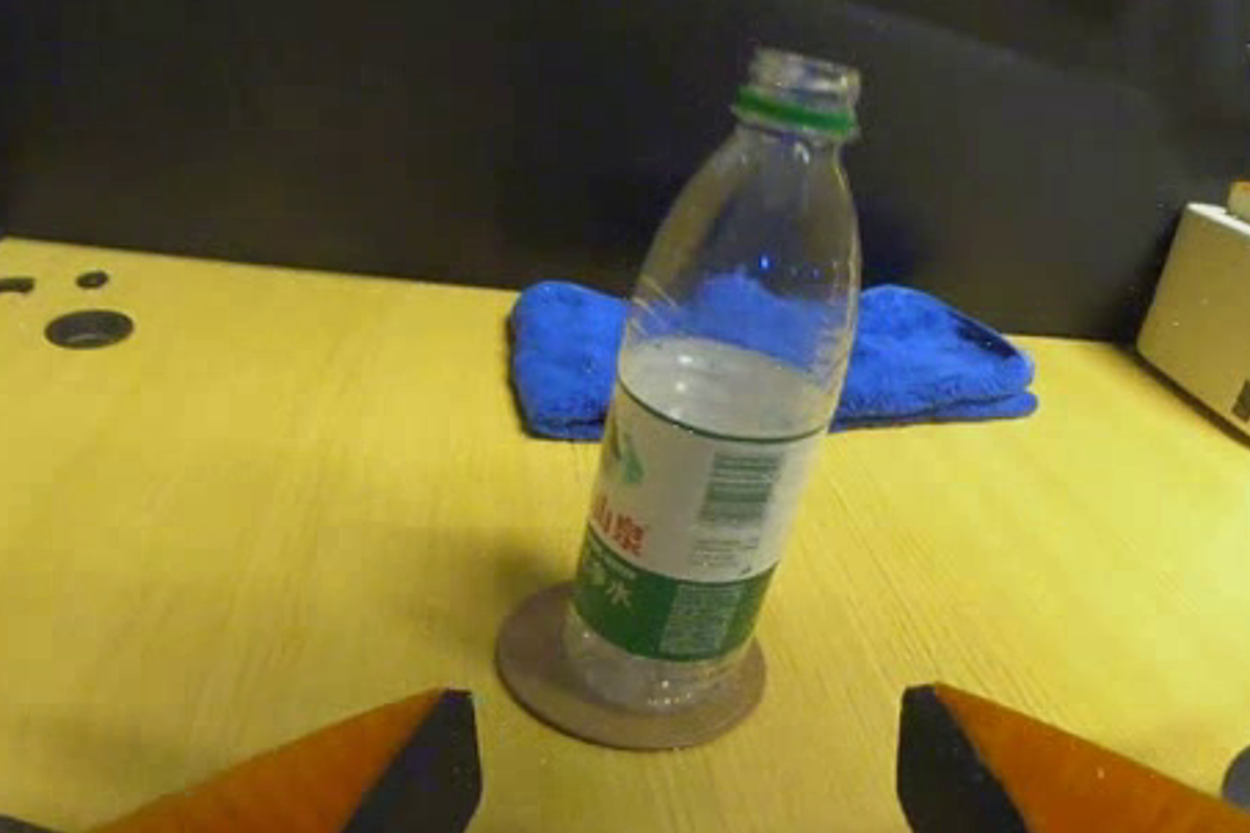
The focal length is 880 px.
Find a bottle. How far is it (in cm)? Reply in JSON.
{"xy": [738, 329], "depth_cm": 21.8}
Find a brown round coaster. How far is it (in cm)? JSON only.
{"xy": [528, 638], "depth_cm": 29.8}
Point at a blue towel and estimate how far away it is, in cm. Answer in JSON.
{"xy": [934, 370], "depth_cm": 53.3}
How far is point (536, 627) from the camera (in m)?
0.31
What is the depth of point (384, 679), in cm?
26.6
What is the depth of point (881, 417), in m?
0.51
